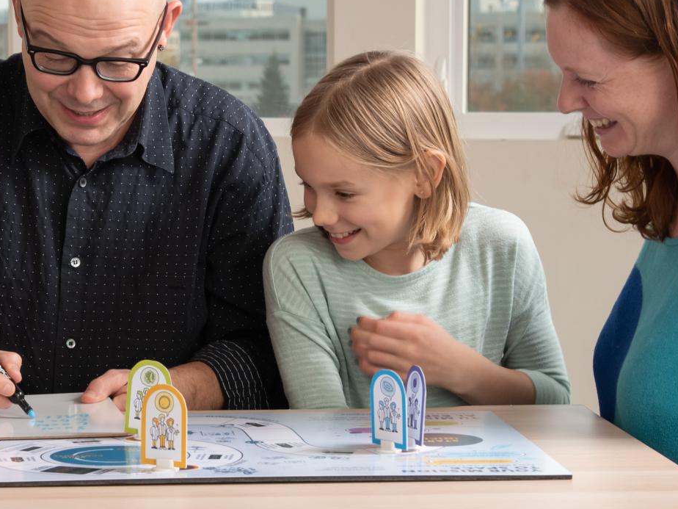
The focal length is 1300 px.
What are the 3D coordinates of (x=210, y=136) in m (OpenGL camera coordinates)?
(-0.18, 0.17, -1.85)

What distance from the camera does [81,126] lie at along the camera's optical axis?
1.71m

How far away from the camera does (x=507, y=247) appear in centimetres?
175

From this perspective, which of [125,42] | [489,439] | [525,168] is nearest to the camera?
[489,439]

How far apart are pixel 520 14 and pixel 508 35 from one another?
60 mm

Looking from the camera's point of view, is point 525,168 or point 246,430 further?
point 525,168

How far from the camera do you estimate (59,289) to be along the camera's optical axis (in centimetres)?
175

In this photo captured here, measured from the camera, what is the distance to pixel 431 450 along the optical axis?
1261 mm

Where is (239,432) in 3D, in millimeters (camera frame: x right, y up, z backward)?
(-103, -185, -1348)

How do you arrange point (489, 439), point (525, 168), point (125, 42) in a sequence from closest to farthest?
1. point (489, 439)
2. point (125, 42)
3. point (525, 168)

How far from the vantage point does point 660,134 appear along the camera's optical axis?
4.61 feet

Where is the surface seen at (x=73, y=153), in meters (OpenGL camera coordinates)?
(-0.37, 0.14, -1.78)

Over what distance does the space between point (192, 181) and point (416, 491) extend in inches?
32.3

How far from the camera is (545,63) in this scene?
3393mm

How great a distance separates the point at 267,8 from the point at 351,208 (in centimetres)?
201

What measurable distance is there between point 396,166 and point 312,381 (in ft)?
0.96

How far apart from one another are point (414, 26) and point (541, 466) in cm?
221

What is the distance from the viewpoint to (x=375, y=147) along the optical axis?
5.44ft

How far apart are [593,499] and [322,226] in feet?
2.33

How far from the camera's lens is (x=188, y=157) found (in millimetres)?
1825

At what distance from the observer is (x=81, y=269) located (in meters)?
1.76

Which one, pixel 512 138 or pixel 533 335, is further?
pixel 512 138

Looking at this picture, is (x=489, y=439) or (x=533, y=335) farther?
(x=533, y=335)
